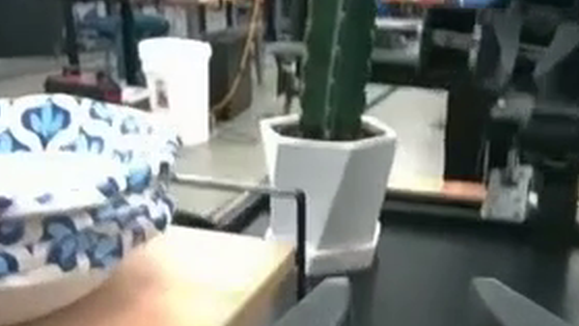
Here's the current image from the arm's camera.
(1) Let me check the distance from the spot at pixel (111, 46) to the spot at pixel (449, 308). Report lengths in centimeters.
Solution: Approximately 477.7 cm.
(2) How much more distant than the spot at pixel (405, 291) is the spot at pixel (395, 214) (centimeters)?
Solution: Approximately 18.8 cm.
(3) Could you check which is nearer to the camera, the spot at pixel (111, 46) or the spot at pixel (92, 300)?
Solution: The spot at pixel (92, 300).
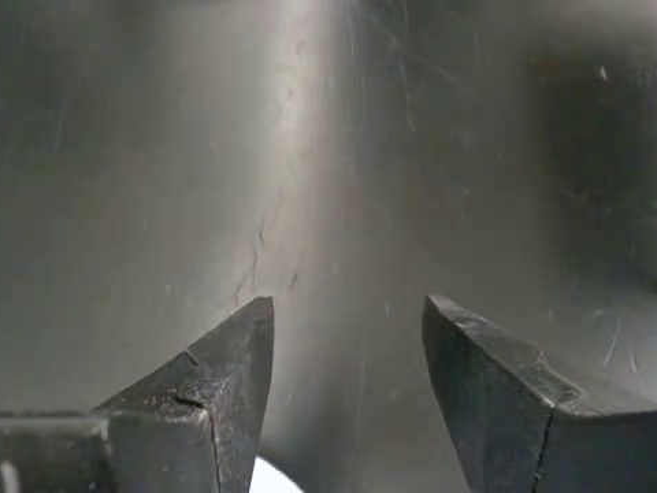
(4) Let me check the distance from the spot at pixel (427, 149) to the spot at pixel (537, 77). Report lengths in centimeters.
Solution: Approximately 10.9 cm.
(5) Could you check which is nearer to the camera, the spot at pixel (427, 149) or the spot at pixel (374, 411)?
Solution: The spot at pixel (374, 411).
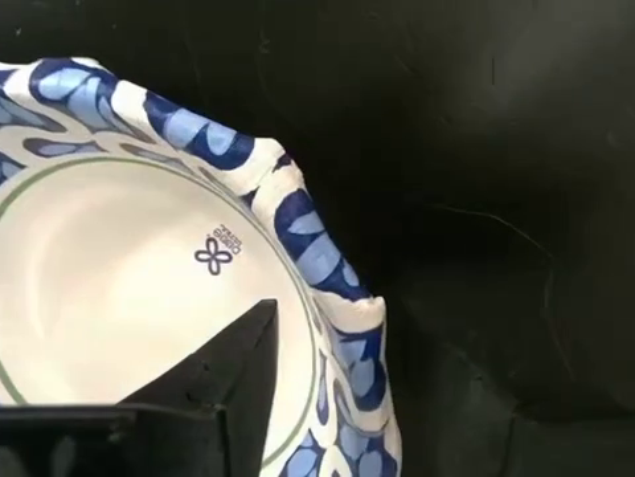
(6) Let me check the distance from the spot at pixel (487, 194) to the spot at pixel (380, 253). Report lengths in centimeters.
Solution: Approximately 3.6 cm.
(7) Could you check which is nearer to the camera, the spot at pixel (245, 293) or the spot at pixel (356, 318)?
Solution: The spot at pixel (356, 318).
